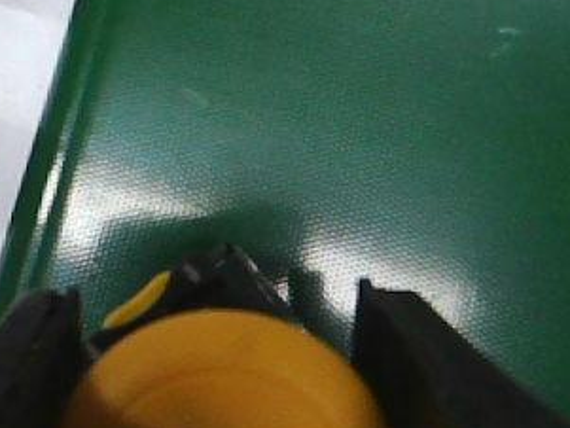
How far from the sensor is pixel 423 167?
0.180 meters

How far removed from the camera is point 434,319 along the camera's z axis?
117 mm

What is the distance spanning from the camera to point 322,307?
178 millimetres

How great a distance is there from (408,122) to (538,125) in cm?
2.5

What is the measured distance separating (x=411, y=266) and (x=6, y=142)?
12.1 centimetres

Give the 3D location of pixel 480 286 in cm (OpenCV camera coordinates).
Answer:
(3.6, 1.3, 18.0)

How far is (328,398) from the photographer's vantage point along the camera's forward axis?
106 millimetres

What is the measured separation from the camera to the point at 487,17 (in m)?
0.182

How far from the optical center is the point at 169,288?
0.468 ft

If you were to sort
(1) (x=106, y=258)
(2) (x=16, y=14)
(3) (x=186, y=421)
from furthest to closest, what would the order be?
(2) (x=16, y=14), (1) (x=106, y=258), (3) (x=186, y=421)

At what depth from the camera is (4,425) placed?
0.285 ft

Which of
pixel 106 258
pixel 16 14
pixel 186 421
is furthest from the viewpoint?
pixel 16 14

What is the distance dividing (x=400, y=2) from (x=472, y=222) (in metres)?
0.045

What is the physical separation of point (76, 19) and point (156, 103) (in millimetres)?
24

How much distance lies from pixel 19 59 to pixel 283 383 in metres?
0.169

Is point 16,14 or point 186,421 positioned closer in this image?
point 186,421

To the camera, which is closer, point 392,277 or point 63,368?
point 63,368

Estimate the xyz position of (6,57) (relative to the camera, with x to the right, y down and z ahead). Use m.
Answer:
(-0.075, -0.042, 0.245)

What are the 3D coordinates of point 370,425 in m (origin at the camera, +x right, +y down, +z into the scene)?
(0.009, 0.024, 0.108)

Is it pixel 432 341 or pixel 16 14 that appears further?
pixel 16 14

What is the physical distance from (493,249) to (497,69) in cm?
3.5

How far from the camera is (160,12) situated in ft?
0.584

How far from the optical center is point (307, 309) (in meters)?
0.178
